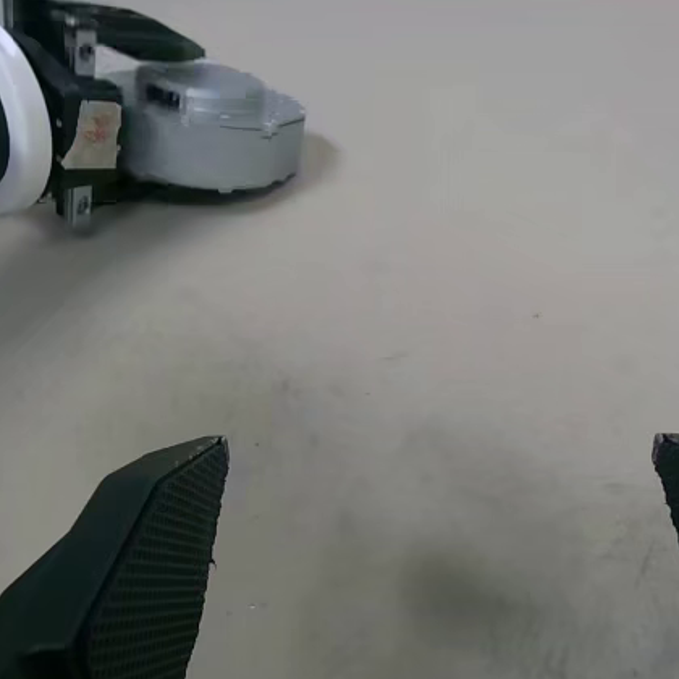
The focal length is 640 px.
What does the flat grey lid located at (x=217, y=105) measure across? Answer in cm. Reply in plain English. To fit around the flat grey lid located at (x=217, y=105), the fingers should spread 7.2 centimetres.
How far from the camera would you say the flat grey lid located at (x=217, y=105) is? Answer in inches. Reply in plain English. Seen from the camera, the flat grey lid located at (x=217, y=105) lies at a depth of 9.8 inches.
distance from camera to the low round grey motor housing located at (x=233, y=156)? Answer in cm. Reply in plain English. The low round grey motor housing located at (x=233, y=156) appears at a camera distance of 26.1 centimetres.
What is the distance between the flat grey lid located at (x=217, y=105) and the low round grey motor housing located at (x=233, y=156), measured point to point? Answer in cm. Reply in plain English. Between the flat grey lid located at (x=217, y=105) and the low round grey motor housing located at (x=233, y=156), the distance is 2.0 centimetres.
